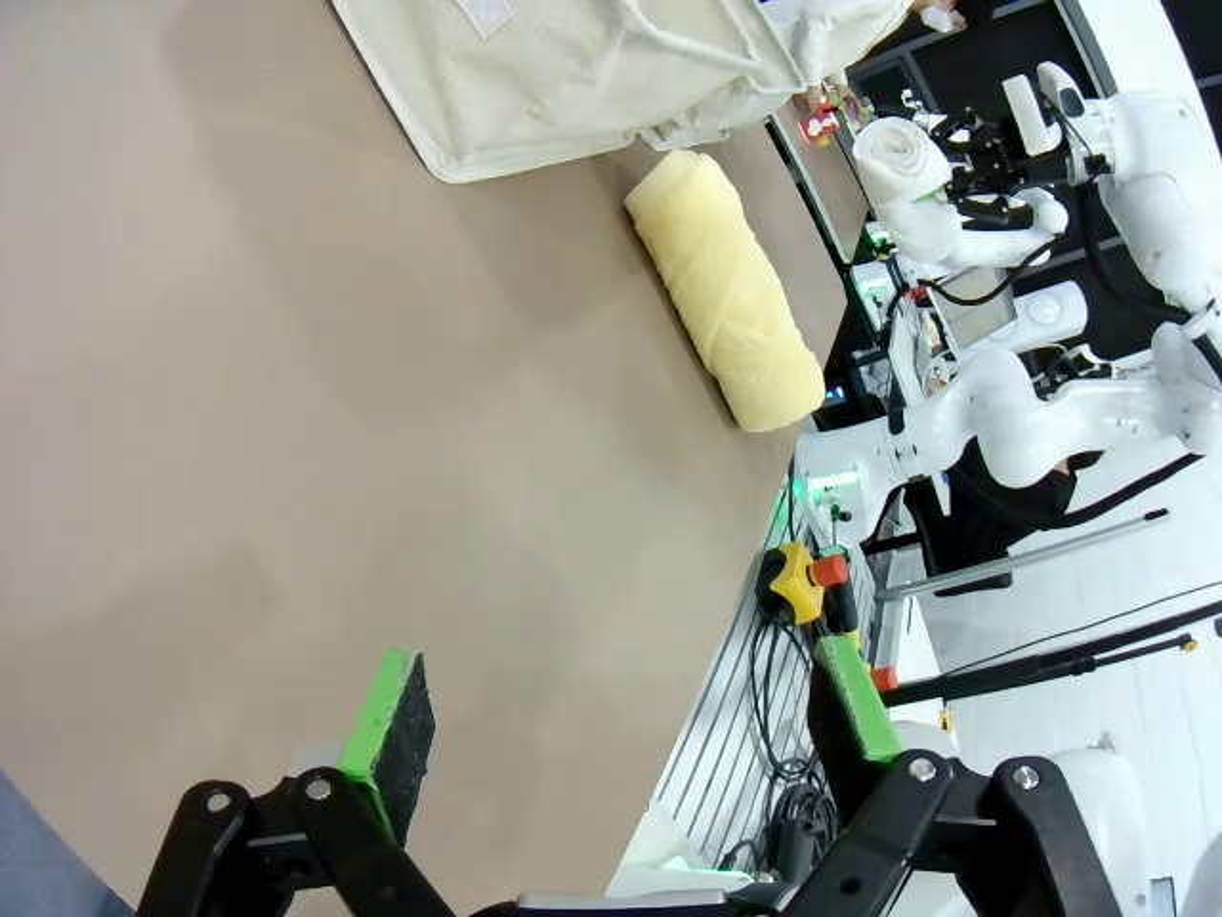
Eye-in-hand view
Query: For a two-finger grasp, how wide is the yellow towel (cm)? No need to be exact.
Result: about 8 cm
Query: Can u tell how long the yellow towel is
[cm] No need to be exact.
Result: about 22 cm
